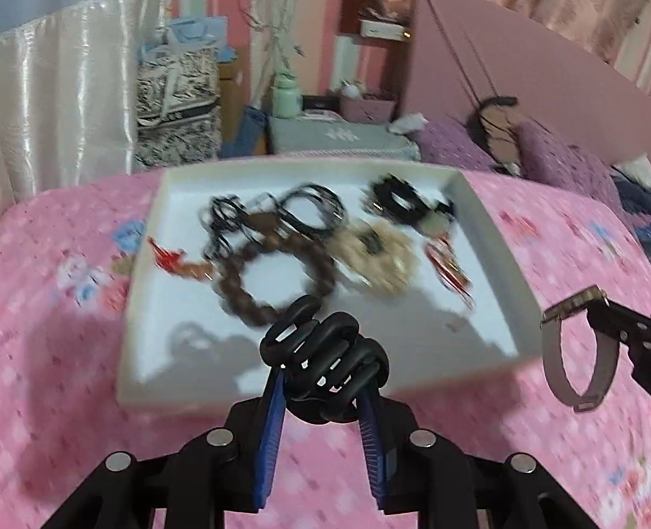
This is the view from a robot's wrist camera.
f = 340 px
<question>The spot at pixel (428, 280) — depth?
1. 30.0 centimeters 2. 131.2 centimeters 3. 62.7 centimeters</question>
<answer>1</answer>
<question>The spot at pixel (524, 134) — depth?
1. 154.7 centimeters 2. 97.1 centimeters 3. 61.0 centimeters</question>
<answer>2</answer>
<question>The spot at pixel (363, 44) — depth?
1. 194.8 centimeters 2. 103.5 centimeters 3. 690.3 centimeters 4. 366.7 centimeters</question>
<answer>2</answer>
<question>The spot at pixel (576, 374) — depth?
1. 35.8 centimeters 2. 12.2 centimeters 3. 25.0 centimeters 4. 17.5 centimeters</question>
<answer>3</answer>
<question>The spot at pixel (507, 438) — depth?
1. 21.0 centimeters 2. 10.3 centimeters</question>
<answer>1</answer>
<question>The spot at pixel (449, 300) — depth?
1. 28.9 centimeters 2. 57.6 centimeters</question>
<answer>1</answer>
